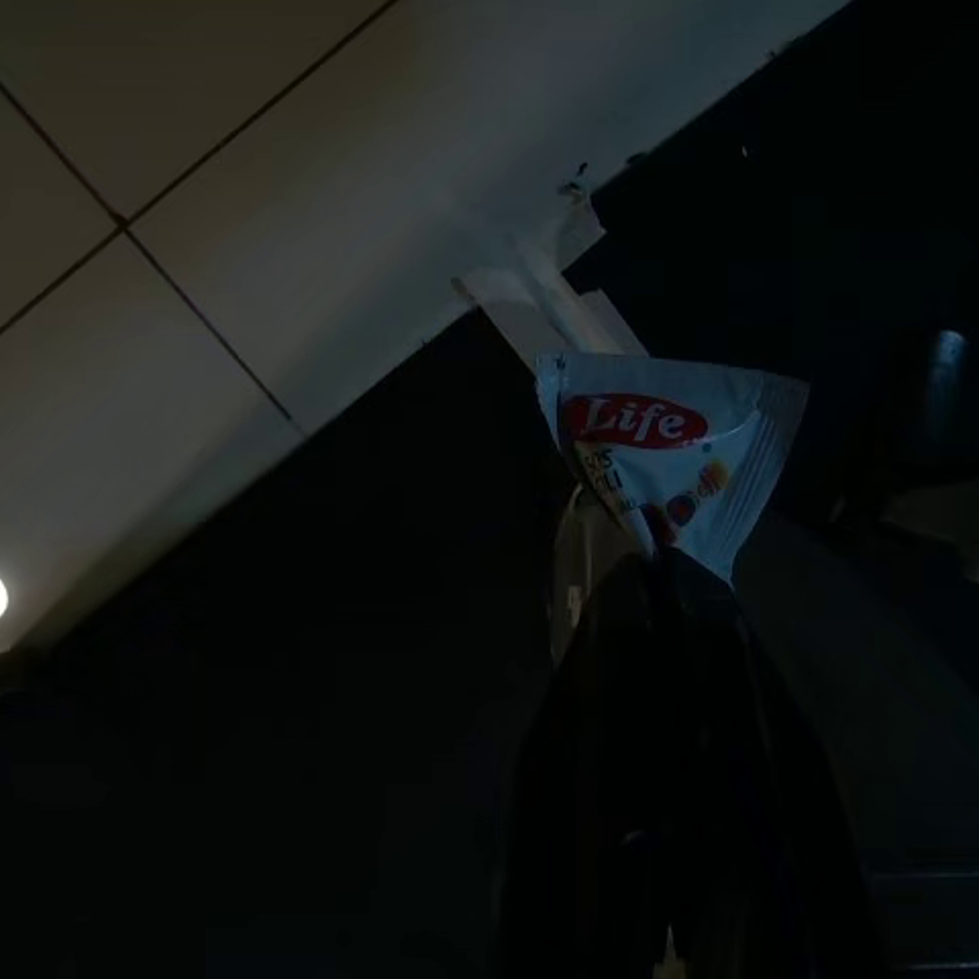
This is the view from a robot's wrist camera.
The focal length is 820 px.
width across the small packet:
3.9 cm
